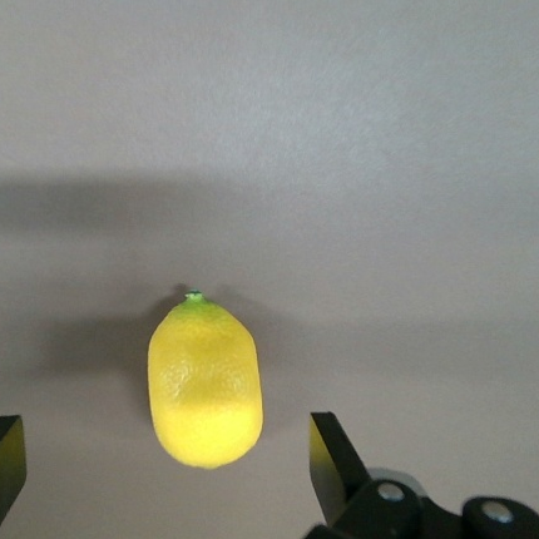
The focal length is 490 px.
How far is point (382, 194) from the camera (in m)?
0.259
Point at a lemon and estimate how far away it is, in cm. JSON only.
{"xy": [206, 379], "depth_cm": 21.7}
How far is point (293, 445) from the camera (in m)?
0.285
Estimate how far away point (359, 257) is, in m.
0.265
